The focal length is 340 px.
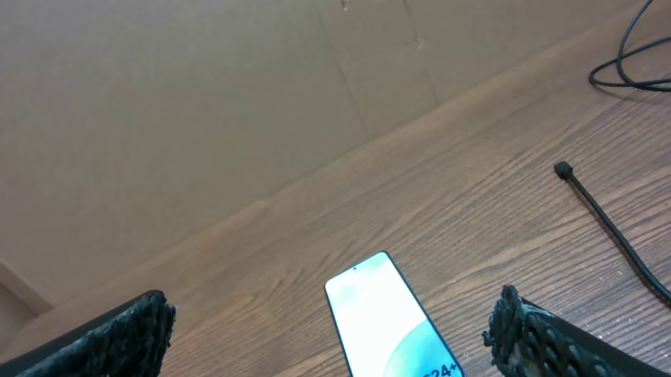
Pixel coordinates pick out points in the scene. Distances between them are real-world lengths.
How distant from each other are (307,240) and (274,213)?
13.3 centimetres

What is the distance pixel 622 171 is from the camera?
318 millimetres

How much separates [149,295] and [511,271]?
0.911 feet

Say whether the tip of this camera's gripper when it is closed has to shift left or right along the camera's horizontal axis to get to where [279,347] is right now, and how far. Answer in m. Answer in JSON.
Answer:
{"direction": "left", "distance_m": 0.053}

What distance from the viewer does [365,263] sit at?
35.6 cm

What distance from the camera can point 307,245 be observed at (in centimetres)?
44.3

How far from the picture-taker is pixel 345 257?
0.392 meters

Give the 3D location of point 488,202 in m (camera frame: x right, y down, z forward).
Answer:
(0.161, 0.014, 0.362)

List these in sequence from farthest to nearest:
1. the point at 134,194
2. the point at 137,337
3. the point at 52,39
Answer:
the point at 134,194, the point at 52,39, the point at 137,337

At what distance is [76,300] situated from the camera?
621 mm

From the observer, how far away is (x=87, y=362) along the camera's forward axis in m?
0.066

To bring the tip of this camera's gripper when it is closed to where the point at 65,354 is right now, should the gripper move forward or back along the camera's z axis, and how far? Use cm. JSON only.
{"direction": "back", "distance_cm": 3.4}

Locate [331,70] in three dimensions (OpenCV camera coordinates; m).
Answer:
(-0.008, -0.203, 0.582)

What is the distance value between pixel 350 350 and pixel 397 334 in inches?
1.61

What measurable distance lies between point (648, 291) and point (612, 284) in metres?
0.018

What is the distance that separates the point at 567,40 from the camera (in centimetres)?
62.7

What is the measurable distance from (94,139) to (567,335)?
2.149ft

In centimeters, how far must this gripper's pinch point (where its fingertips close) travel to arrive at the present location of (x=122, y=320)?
5.1

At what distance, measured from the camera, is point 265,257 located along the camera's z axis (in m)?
0.465

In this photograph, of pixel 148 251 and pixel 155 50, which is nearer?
pixel 155 50

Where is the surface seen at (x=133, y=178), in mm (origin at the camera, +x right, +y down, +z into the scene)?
(-347, -18, 580)

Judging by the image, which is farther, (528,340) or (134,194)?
(134,194)

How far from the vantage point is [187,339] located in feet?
1.283

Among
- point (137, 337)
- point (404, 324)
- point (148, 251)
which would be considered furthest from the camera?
point (148, 251)

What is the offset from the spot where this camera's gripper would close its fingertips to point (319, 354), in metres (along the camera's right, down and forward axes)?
(-0.014, 0.111, 0.201)

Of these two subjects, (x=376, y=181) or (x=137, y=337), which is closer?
(x=137, y=337)

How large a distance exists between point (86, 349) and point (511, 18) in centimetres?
74.2
